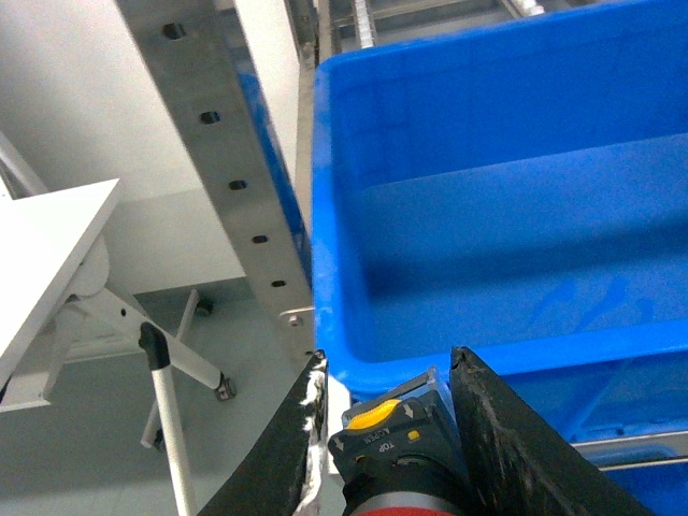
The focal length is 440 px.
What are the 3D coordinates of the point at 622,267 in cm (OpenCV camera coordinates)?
(25.2, -0.3, 40.6)

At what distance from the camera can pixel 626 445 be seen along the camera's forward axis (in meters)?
0.31

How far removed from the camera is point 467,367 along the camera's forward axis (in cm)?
8.6

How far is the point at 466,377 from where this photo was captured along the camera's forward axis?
85mm

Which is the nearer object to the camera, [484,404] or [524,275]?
[484,404]

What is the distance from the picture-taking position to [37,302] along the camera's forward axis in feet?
1.99

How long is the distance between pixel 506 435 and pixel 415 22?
1026 millimetres

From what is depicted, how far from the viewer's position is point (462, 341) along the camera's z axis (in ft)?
1.27

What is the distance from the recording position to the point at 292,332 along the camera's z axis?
419 mm

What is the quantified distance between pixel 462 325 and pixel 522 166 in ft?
0.71

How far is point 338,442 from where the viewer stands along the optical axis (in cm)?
9.0

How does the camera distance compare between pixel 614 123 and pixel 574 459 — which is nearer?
pixel 574 459

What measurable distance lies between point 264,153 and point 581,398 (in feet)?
0.80

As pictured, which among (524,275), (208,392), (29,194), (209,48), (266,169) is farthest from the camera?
(208,392)

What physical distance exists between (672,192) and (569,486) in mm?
495

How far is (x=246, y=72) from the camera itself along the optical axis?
0.874ft

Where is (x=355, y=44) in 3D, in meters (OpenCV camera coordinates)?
(-0.001, -0.426, 0.810)
